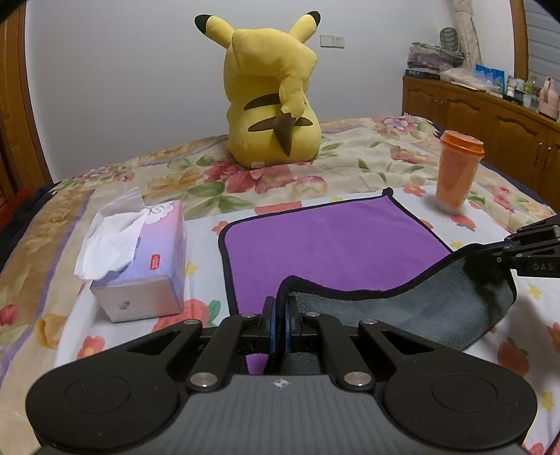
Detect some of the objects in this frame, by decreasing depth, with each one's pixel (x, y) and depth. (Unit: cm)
1. white light switch: [338, 42]; 128.7 cm
2. folded clothes stack: [423, 56]; 127.2 cm
3. white light switch: [326, 40]; 127.1 cm
4. yellow plush toy: [272, 120]; 53.6 cm
5. orange cup: [461, 155]; 32.3 cm
6. tissue box: [151, 285]; 22.2 cm

